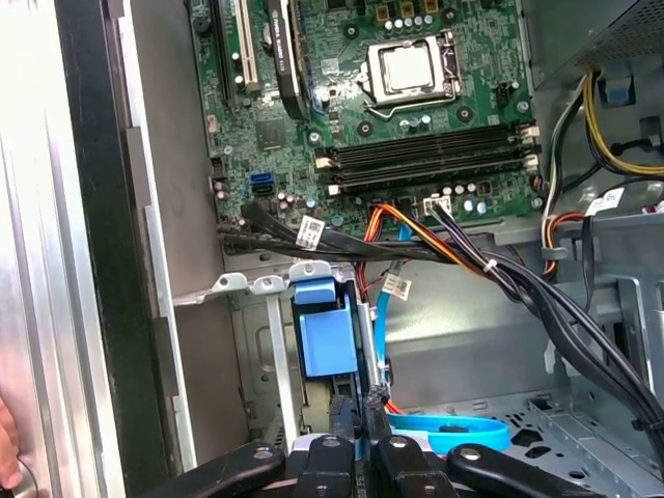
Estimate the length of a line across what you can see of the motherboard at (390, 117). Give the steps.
True size ≈ 24.7 cm
Endpoints: (204, 117), (532, 117)
Size in the image = 532 - 204 = 328 px
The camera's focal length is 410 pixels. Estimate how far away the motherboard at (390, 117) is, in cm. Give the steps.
Depth = focal length * true size / size in the image = 410 * 24.7 / 328 = 30.9 cm
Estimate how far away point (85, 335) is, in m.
0.338
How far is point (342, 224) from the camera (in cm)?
31.1
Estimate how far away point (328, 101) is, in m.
0.305
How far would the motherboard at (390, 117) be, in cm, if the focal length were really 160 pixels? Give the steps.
Depth = focal length * true size / size in the image = 160 * 24.7 / 328 = 12.0 cm
